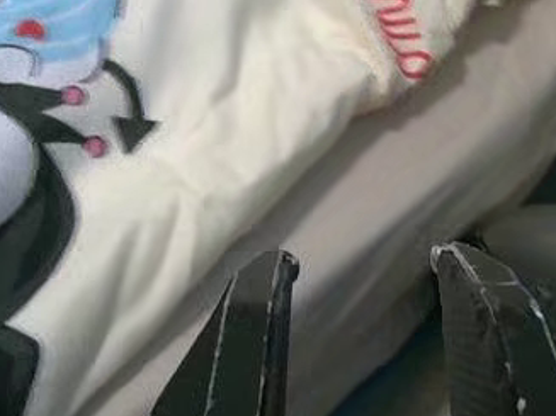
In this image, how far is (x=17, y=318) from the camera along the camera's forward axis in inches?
10.68

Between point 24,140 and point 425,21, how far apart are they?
0.218m

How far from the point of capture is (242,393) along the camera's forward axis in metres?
0.076

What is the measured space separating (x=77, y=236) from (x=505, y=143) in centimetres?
25.7

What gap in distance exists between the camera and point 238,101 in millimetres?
338

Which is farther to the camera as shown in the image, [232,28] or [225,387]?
[232,28]

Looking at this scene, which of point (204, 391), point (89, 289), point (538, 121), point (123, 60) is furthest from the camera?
point (538, 121)

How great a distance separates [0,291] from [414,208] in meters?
0.209

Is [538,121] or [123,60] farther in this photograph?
[538,121]

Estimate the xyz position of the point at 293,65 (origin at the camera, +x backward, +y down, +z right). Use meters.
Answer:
(-0.352, -0.072, 0.008)

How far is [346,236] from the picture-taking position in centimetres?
35.4

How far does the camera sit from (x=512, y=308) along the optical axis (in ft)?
0.279

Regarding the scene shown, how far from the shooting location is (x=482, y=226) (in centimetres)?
46.1

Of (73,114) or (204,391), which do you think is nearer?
(204,391)

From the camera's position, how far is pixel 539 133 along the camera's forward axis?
0.451 metres

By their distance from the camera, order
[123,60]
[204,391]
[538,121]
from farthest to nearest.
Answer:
[538,121]
[123,60]
[204,391]

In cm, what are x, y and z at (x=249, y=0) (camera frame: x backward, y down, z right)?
(-36.5, -10.9, -1.5)

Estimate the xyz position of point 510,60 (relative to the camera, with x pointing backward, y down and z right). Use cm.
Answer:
(-42.4, -9.2, 14.5)

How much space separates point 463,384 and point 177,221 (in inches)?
8.69

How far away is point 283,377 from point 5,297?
220 mm

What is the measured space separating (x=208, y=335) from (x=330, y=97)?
0.910 ft

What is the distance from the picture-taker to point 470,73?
1.349ft

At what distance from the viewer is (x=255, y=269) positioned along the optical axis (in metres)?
0.098
